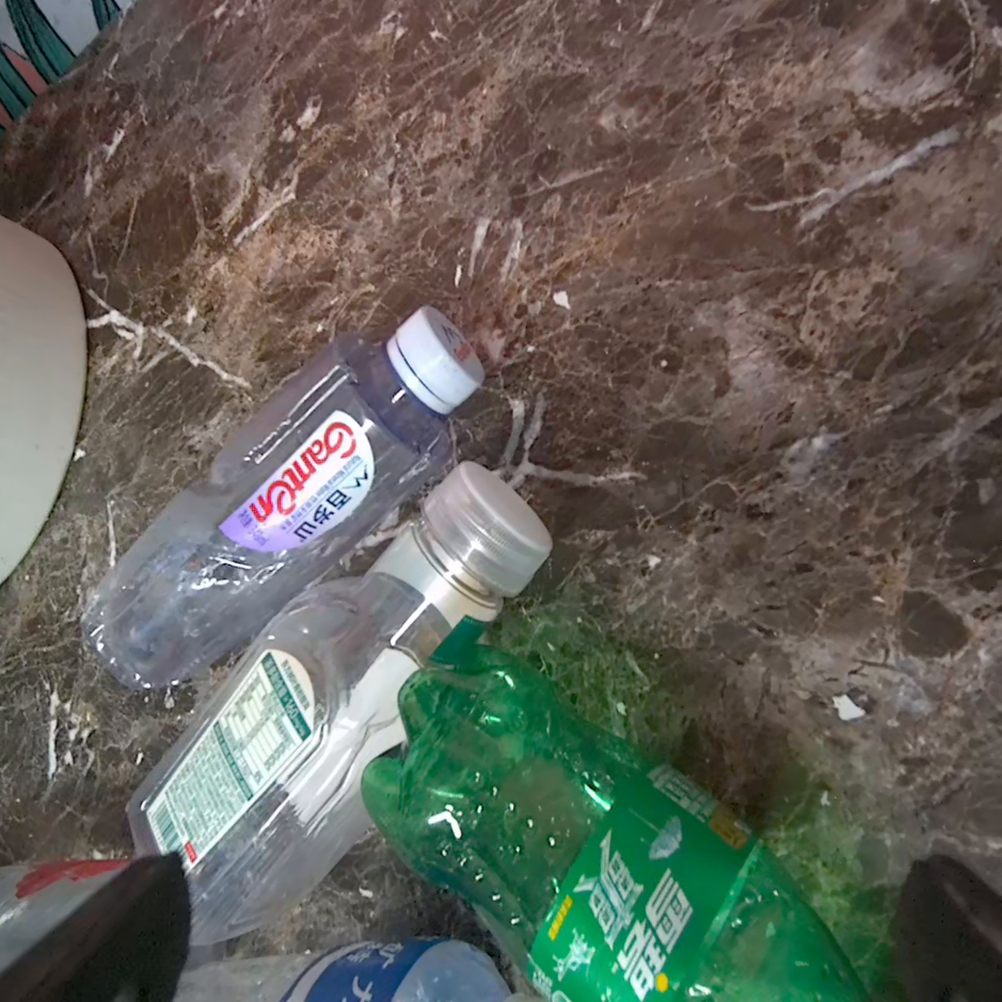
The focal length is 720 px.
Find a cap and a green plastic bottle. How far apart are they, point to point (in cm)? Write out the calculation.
Cap: pixel (430, 351), depth ≈ 23.5 cm
Green plastic bottle: pixel (636, 899), depth ≈ 16.1 cm
Difference across the image ≈ 13.9 cm
Depth difference = 23.5 - 16.1 = 7.4 cm
Straight-line distance = sqrt(difference across the image^2 + depth difference^2) = sqrt(13.9^2 + 7.4^2) = 15.7 cm
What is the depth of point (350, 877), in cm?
26.6
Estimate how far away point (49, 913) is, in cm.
25.5
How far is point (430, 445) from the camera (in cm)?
24.9
